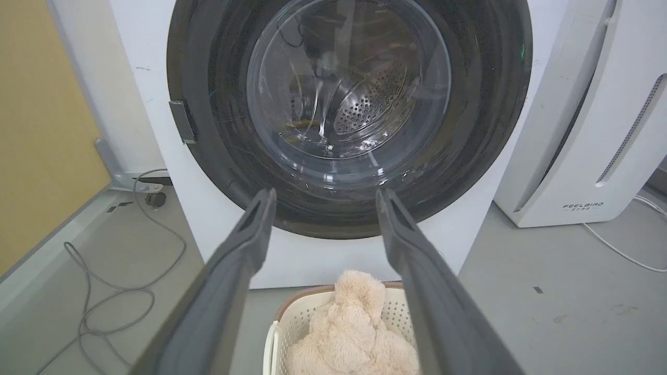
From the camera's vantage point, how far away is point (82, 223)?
2.775ft

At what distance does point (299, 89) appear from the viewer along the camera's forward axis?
402 mm

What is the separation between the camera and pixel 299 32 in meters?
0.349

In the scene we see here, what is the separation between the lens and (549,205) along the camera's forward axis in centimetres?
75.2

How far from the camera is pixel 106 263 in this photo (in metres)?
0.738

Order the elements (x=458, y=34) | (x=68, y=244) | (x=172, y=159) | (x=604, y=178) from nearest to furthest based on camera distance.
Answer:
(x=458, y=34)
(x=172, y=159)
(x=604, y=178)
(x=68, y=244)

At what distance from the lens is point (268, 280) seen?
0.605m

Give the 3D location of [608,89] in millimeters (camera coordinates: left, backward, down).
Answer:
(-642, -541, -213)

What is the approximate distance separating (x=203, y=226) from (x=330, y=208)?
25.9 cm

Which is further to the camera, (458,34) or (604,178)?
(604,178)

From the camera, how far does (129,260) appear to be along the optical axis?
2.453 ft

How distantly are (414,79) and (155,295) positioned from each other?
790 mm

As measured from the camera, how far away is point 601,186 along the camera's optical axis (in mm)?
710

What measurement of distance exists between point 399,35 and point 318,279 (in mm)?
532

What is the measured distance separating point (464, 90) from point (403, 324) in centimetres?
43.7

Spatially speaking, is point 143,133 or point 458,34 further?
point 143,133

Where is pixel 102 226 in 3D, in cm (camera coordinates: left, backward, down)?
(80.7, -87.2, 16.0)

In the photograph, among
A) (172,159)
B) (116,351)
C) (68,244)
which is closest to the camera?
(172,159)

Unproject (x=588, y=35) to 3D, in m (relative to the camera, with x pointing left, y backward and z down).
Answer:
(-0.587, -0.532, -0.335)

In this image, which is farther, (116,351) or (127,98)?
(127,98)

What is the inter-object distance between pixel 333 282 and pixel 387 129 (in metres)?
0.392

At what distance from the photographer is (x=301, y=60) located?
1.232ft

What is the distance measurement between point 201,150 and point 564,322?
2.826ft
